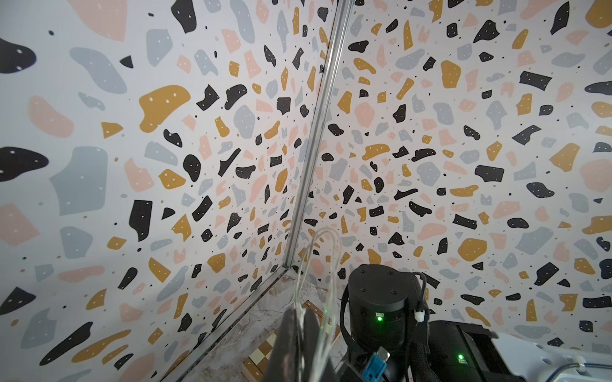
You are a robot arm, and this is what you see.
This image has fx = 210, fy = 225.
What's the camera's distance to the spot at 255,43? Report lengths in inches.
The spot at 255,43 is at a depth of 15.1 in.

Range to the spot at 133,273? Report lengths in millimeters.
The camera is separated from the spot at 133,273 by 313 mm.

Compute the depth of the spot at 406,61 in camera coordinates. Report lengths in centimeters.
From the viewpoint of this photo, the spot at 406,61 is 52.7 cm away.

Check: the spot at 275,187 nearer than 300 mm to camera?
No.

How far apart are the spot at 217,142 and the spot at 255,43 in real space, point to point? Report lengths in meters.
The direct distance between the spot at 217,142 and the spot at 255,43 works out to 0.180 m.

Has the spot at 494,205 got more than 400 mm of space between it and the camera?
Yes.

